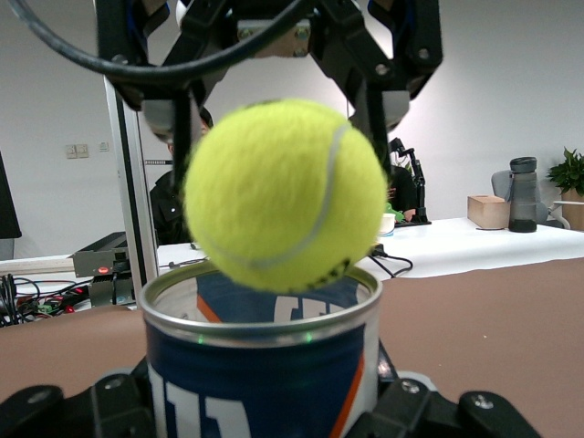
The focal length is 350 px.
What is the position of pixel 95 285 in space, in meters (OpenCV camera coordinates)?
(-0.404, 0.126, 0.712)

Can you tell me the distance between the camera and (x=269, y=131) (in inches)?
3.37

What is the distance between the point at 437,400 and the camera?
10.9 cm

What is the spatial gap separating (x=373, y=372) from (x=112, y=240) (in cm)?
85.0

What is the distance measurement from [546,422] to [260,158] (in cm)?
39.9

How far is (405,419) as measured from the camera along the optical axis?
0.295 feet

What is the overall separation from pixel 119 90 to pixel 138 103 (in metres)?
0.012

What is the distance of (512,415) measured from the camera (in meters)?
0.096

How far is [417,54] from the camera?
0.157 meters

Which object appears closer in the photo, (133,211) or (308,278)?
(308,278)

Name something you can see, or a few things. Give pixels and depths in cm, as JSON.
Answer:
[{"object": "ball", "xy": [283, 197], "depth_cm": 8.6}]

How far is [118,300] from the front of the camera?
2.339 ft

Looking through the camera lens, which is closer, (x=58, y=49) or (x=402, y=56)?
(x=58, y=49)

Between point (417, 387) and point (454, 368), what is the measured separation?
0.367 meters

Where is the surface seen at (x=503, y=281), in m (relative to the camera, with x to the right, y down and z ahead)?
(0.409, 0.115, 0.689)

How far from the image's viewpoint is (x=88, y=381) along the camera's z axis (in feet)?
1.452

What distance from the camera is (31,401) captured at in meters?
0.097

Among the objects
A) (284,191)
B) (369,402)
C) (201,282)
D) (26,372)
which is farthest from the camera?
(26,372)
